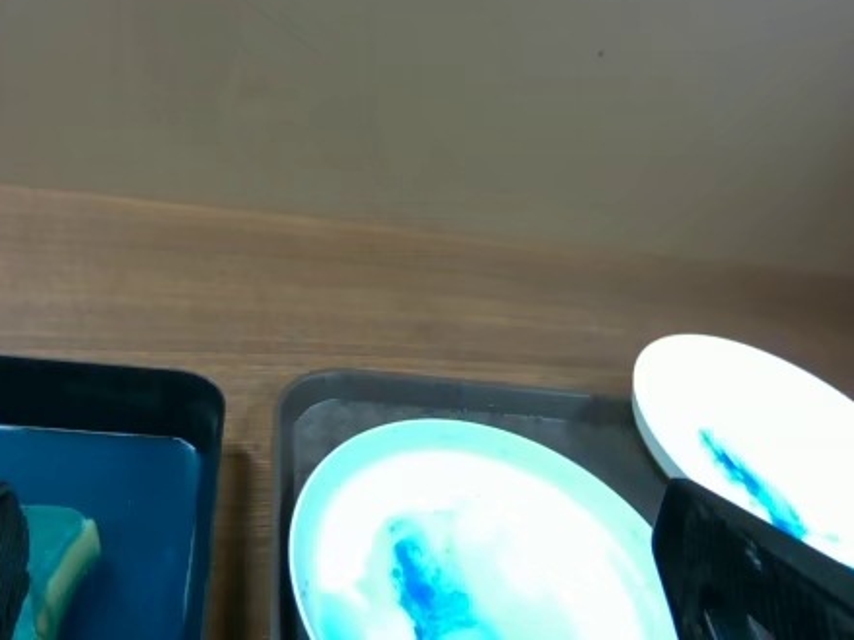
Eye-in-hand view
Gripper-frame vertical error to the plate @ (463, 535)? 6.7 inches down
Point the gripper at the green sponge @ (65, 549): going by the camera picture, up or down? down
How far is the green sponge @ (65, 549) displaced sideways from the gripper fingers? 4.1 inches left
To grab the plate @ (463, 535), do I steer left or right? right
